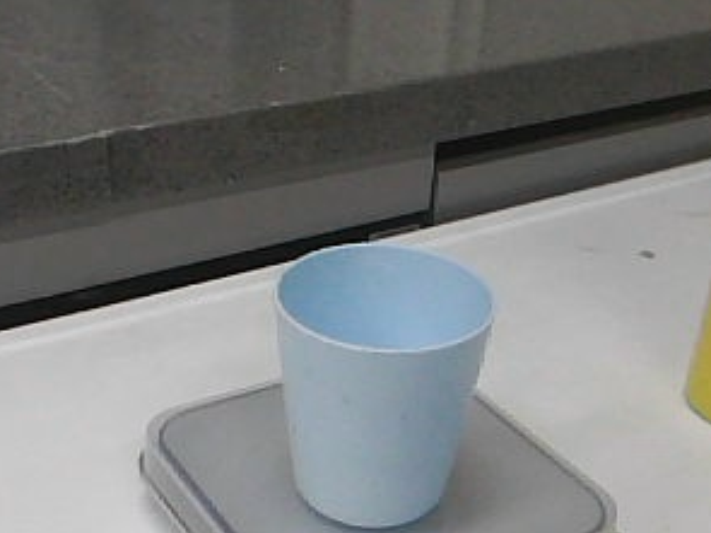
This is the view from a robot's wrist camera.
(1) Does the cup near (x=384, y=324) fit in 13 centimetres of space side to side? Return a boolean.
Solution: True
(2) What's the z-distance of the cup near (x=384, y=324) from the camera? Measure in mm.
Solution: 446 millimetres
